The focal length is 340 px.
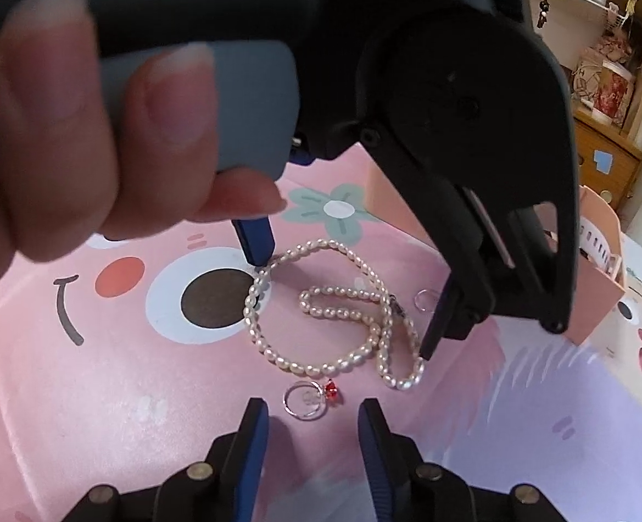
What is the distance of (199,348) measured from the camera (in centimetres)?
14.3

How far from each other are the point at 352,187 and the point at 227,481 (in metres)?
0.221

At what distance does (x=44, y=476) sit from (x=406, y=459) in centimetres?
15.1

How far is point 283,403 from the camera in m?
0.126

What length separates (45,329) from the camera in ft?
0.476

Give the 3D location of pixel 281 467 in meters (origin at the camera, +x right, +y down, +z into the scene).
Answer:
(-0.014, 0.075, 0.106)

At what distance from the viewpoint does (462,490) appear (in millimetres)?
60

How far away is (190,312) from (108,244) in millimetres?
99

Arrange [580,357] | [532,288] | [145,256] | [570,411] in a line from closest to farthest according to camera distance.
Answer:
1. [532,288]
2. [570,411]
3. [580,357]
4. [145,256]

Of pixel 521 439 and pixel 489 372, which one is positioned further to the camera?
pixel 489 372

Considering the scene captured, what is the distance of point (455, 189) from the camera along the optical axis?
0.085 meters

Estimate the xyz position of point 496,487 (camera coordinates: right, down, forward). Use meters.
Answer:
(0.073, 0.087, 0.099)

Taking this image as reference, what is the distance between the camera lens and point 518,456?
0.108 meters

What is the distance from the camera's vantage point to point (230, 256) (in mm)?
190

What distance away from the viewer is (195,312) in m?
0.159

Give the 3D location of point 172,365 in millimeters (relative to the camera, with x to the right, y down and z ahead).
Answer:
(-67, 45, 136)

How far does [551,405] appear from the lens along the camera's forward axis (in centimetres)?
12.6

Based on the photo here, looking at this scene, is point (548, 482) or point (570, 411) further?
point (570, 411)

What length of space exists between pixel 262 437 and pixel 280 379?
0.037 metres

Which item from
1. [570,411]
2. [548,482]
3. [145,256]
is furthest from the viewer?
[145,256]

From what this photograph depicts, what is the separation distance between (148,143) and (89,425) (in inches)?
5.30

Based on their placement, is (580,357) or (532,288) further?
(580,357)

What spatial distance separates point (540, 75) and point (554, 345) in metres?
0.162
